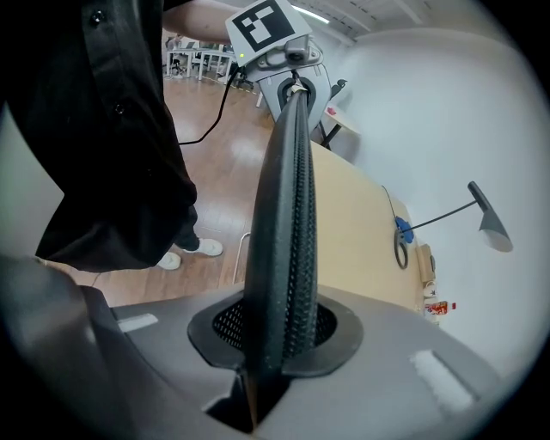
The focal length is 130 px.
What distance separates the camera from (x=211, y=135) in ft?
4.396

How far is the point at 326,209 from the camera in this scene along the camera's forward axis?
1.254 feet

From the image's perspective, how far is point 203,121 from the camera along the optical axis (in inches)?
54.69

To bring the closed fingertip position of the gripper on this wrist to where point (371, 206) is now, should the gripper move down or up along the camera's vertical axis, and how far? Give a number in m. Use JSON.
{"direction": "up", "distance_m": 0.096}

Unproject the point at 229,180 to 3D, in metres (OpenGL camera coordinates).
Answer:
(-0.470, 0.349, -1.189)

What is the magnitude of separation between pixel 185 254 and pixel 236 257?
38.6 centimetres

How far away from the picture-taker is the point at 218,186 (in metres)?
1.124

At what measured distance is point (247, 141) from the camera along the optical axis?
152.0cm

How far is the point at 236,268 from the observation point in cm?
91.7

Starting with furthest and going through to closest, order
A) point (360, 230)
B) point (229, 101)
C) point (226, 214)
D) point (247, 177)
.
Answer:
1. point (229, 101)
2. point (247, 177)
3. point (226, 214)
4. point (360, 230)

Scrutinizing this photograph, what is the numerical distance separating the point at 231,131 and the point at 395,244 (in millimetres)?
2007

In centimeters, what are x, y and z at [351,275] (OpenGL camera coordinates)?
(20.9, -16.8, -31.7)

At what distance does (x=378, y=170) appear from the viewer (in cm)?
115.9

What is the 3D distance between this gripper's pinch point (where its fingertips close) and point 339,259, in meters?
0.287

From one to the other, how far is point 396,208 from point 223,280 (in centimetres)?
129.5

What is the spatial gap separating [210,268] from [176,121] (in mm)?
1881

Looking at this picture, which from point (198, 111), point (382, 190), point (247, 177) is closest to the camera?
point (382, 190)

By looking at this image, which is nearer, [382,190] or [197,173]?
[382,190]

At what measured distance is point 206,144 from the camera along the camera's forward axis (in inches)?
49.42

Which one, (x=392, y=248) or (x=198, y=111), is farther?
(x=198, y=111)

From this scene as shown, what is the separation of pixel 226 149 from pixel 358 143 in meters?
1.756

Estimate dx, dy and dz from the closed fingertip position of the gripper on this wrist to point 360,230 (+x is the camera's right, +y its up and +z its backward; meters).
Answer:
(0.299, 0.001, -0.303)

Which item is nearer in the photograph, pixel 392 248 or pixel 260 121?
pixel 392 248

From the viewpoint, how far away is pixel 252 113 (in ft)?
6.163

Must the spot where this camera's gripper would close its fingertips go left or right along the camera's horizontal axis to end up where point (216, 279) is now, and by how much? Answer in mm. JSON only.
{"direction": "left", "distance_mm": 427}

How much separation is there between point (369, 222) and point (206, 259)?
1016 millimetres

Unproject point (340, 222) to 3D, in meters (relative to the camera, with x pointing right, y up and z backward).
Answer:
(0.199, -0.019, -0.384)
